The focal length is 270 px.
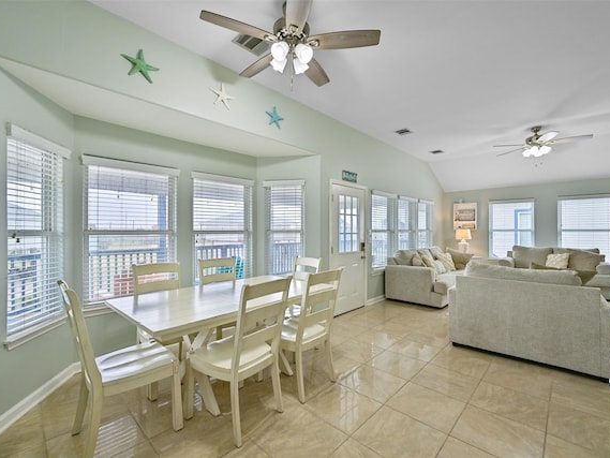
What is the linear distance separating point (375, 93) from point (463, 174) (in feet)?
15.8

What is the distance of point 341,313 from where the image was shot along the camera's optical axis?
4.27 metres

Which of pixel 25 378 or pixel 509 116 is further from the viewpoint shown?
pixel 509 116

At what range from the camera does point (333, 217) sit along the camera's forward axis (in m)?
4.10

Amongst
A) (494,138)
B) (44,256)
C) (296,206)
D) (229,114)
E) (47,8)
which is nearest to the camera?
(47,8)

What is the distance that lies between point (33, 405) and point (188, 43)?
3.23m

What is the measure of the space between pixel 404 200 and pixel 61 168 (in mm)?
5627

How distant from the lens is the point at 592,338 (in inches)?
97.6

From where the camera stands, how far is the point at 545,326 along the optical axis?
105 inches

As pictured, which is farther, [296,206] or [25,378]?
[296,206]

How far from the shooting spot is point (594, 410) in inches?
81.5

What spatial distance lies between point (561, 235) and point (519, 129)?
11.5 feet

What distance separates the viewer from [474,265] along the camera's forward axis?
3115 millimetres

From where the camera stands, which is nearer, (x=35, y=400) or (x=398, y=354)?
(x=35, y=400)

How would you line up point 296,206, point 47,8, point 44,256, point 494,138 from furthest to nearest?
point 494,138 → point 296,206 → point 44,256 → point 47,8

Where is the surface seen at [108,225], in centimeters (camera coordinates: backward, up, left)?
(-276, 3, 204)

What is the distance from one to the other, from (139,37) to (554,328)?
459 centimetres

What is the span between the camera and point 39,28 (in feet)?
5.92

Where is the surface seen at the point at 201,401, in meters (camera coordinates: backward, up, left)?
(-2.15, -1.39, 0.84)

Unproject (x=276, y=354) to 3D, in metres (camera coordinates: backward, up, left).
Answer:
(-1.98, -0.92, 0.22)

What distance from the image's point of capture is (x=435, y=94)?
3.40m

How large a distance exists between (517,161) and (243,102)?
6.33 metres

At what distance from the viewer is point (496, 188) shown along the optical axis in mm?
7137
